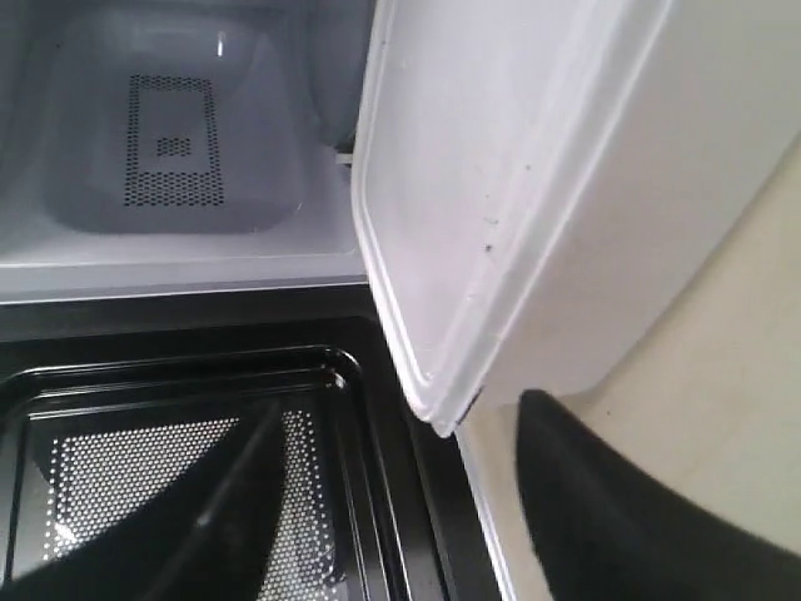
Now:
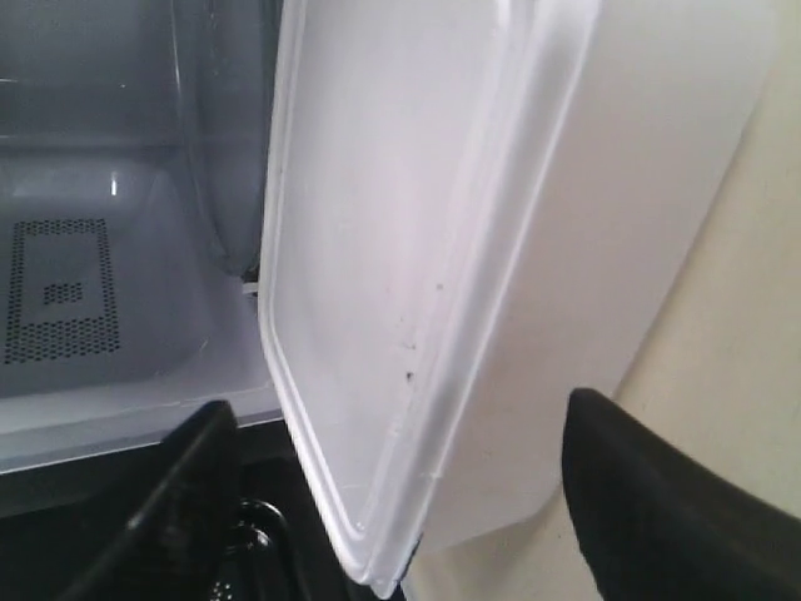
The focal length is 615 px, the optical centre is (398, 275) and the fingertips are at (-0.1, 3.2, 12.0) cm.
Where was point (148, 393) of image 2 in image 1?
[247, 246]
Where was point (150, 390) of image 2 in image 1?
[250, 243]
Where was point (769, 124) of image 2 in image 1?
out of view
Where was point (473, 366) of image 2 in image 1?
[549, 244]
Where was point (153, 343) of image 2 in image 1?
[252, 202]
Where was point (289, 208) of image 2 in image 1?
[389, 82]
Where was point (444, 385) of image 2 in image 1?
[519, 259]
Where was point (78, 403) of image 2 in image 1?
[188, 247]
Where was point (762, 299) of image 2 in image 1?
out of view
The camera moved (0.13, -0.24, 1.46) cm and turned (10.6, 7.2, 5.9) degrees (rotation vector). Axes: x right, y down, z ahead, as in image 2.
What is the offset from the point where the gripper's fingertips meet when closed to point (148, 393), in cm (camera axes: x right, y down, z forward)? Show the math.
Same point in image 1: (247, 246)
Lens distortion: small, but the point shifts too little to triangulate reliably
Depth by eye ≈ 27.6 cm
Right of the camera = (x − centre x) × depth ÷ focal length = (148 − 398) × 27.6 ÷ 615 = -11.2 cm
Down from the camera = (y − centre y) × depth ÷ focal length = (393 − 275) × 27.6 ÷ 615 = 5.3 cm
Offset = (right, down, depth) − fingertips = (-11.2, 5.3, 27.6) − (-0.1, 3.2, 12.0) = (-11.1, 2.1, 15.6) cm
Would closing now pinch that exact spot? no
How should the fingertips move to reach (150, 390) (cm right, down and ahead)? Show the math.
Same point in image 1: (250, 243)
Lens distortion: small, but the point shifts too little to triangulate reliably
Depth by eye ≈ 27.9 cm
Right of the camera ≈ -11.1 cm
Down from the camera ≈ 5.2 cm
Offset = (right, down, depth) − fingertips = (-11.1, 5.2, 27.9) − (-0.1, 3.2, 12.0) = (-11.0, 2.0, 15.9) cm
Would closing now pinch that exact spot? no
